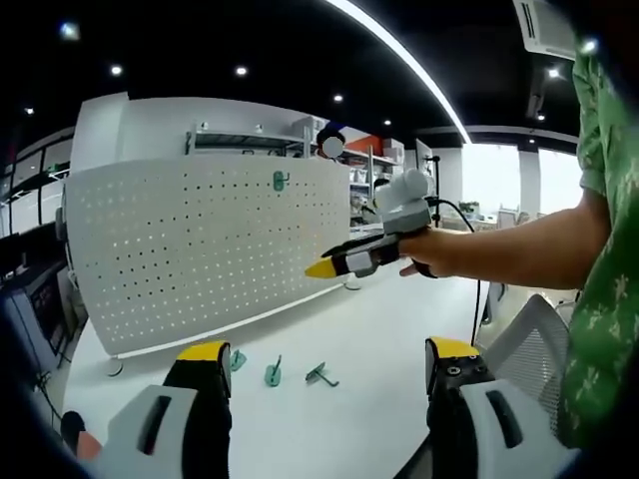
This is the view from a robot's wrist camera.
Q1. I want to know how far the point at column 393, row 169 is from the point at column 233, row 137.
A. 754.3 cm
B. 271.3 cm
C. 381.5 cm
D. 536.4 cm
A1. C

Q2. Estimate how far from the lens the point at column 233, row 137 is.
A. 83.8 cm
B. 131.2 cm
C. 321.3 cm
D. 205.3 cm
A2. D

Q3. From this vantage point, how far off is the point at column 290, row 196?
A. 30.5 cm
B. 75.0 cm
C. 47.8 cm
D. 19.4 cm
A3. C

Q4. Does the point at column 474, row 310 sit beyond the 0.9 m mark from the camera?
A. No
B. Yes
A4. A

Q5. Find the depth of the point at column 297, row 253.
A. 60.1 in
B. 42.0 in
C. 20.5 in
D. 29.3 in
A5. C

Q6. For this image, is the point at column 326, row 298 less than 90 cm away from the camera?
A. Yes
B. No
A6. A

